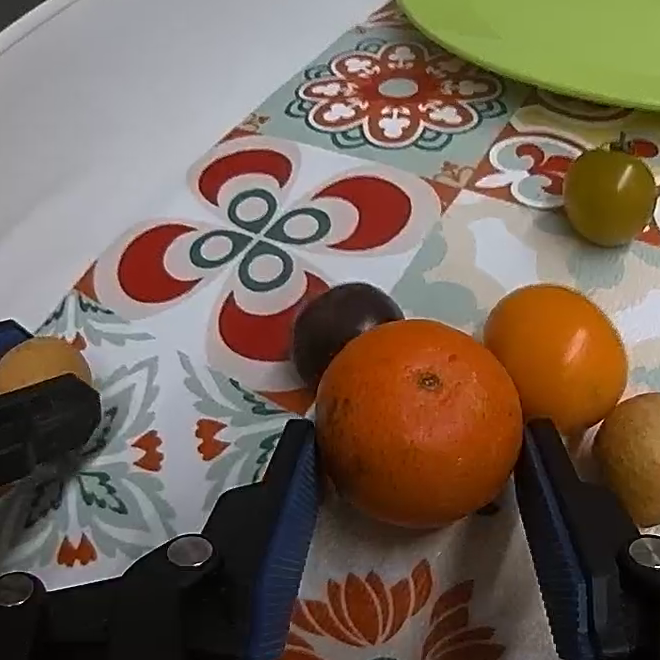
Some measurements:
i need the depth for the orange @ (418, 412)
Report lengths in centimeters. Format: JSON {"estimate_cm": 10}
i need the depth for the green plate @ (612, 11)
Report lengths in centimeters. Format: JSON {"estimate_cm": 27}
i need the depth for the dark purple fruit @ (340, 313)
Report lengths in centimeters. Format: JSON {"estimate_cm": 14}
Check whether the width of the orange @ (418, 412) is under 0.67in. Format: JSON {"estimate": false}
